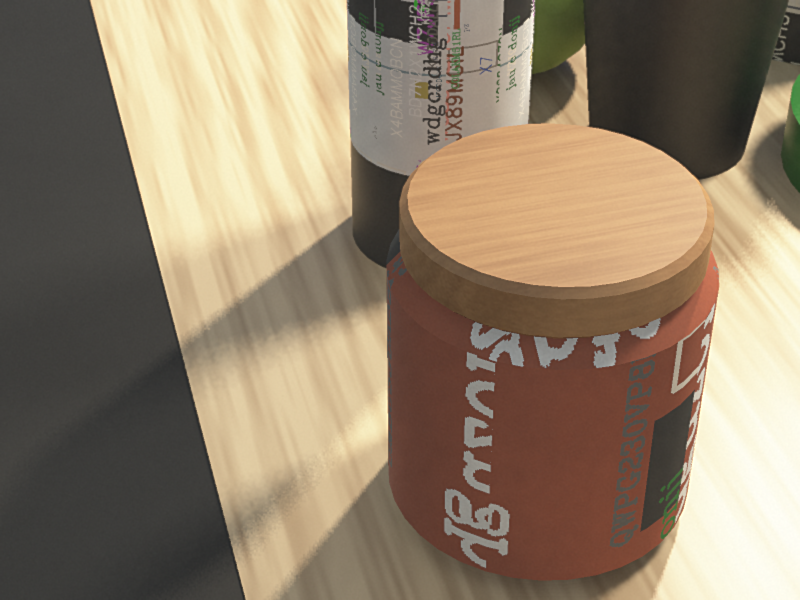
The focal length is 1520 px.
Let me know the depth of the point at (651, 84).
A) 14 cm B) 27 cm C) 54 cm

C

Work out how far the jar located at (547, 348) is from the camera's viewpoint.
A) 78 cm B) 53 cm C) 24 cm D) 36 cm

D

How far does the point at (775, 335) lie from the point of view of this shot?
A) 49 cm B) 204 cm C) 417 cm D) 100 cm

A

How far is the point at (419, 78) from where the picture was taken?
A) 47 cm B) 86 cm

A

